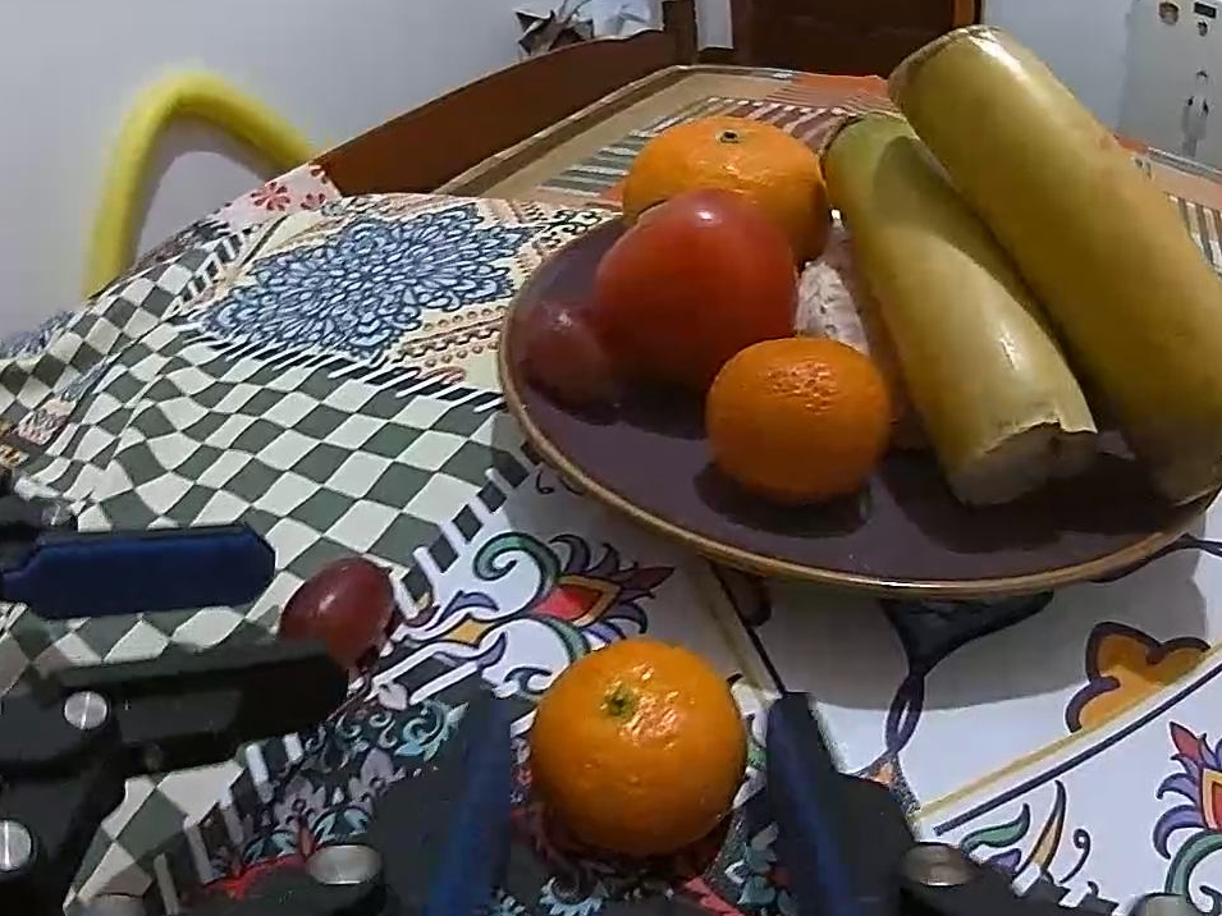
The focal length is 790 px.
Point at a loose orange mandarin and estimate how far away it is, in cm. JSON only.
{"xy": [639, 746], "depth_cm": 10.7}
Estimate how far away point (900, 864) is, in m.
0.077
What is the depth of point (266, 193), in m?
0.652
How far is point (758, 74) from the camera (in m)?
1.152
